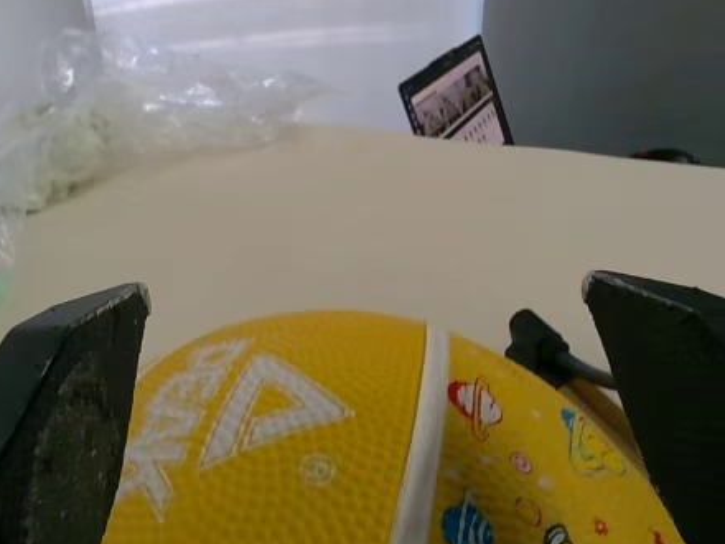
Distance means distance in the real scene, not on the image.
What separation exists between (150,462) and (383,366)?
0.168 ft

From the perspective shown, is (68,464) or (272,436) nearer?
(68,464)

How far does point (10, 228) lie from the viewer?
1.538 ft

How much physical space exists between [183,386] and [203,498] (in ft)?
0.110

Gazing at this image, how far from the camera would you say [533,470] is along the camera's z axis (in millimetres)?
122

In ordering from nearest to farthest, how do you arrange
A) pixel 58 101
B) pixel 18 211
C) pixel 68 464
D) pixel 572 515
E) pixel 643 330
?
pixel 68 464 < pixel 643 330 < pixel 572 515 < pixel 18 211 < pixel 58 101

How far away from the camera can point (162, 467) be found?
0.397 ft

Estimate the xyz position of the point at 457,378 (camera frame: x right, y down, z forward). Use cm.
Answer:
(1.9, 2.2, 13.8)

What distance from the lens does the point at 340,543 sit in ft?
0.349

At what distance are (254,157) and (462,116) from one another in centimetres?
43.3

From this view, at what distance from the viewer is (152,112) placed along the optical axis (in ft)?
1.984

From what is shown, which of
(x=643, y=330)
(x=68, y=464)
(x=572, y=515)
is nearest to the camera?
(x=68, y=464)

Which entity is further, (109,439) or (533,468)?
(533,468)

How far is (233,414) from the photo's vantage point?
130mm

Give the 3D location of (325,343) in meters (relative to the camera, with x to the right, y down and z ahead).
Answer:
(-0.009, 0.017, 0.153)

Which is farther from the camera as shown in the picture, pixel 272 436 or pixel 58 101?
pixel 58 101

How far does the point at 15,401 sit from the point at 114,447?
26 millimetres

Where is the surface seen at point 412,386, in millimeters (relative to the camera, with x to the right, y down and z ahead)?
(10, 23, 134)

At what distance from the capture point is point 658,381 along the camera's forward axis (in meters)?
0.088

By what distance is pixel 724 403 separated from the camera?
2.97 inches

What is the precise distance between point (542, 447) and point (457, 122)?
2.787 feet

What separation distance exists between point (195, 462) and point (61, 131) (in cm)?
53.2

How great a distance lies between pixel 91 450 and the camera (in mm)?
77
